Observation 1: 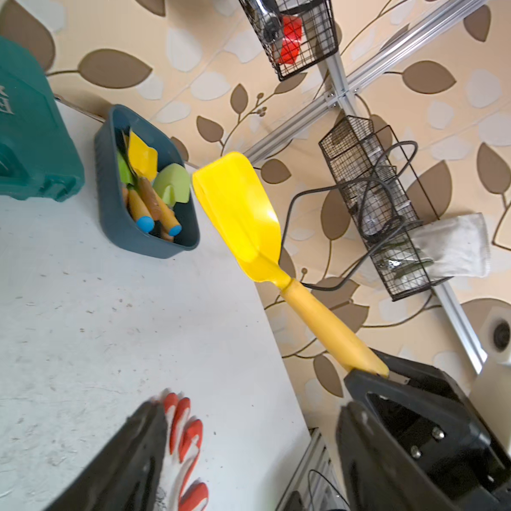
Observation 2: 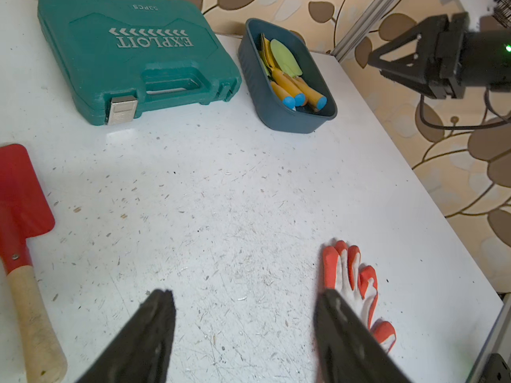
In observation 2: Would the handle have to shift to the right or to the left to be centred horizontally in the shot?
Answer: right
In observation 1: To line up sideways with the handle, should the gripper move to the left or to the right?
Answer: right
